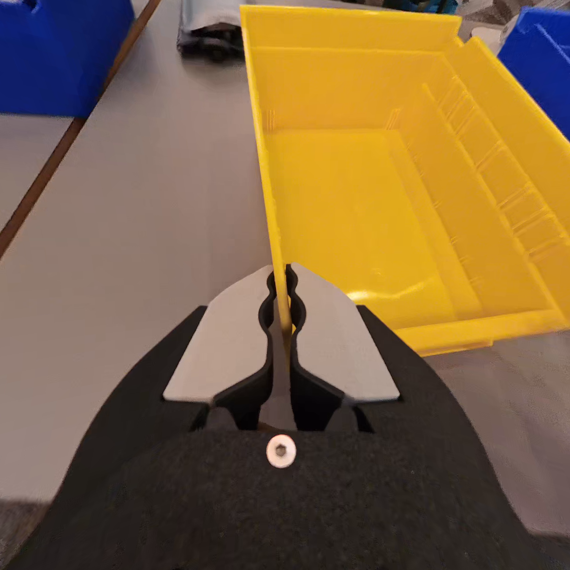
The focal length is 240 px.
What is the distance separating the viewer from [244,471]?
4.6 cm

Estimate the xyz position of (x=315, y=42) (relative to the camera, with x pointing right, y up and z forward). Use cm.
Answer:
(2.9, 22.8, 22.4)

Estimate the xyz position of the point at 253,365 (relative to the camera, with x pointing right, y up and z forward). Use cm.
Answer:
(-0.9, -2.4, 7.1)

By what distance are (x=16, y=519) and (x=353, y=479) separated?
0.927 ft

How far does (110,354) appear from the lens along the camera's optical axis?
0.612 ft

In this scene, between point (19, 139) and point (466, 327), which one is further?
point (19, 139)

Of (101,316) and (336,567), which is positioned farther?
(101,316)

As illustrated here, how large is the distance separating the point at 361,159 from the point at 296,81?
108mm

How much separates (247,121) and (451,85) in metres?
0.222

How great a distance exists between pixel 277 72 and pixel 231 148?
0.087 m

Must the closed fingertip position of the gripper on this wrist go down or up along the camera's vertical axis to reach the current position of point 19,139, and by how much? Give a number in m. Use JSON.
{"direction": "up", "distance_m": 0.159}

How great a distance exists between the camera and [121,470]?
0.152 feet

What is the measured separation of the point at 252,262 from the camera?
0.226m

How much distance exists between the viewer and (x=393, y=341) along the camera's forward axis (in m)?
0.079

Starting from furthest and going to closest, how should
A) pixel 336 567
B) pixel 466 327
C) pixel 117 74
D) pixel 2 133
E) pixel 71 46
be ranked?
pixel 117 74 → pixel 2 133 → pixel 71 46 → pixel 466 327 → pixel 336 567

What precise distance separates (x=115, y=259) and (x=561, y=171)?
1.156 ft

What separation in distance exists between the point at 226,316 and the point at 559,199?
23.7cm

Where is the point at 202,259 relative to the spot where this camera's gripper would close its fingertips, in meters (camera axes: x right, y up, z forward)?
(-0.076, 0.014, 0.080)

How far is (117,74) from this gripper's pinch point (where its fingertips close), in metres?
0.393

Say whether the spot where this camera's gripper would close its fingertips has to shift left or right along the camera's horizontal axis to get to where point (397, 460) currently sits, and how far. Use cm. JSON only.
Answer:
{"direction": "right", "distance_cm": 2.4}

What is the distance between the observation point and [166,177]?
25.8 centimetres

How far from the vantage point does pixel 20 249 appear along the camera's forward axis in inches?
8.41

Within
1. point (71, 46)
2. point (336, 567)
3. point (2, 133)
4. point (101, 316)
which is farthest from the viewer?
point (2, 133)

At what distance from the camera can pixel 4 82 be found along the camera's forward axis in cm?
26.0

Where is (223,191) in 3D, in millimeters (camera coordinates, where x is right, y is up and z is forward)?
(-65, 100, 256)

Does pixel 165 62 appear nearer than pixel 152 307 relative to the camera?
No

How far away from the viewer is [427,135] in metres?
0.264
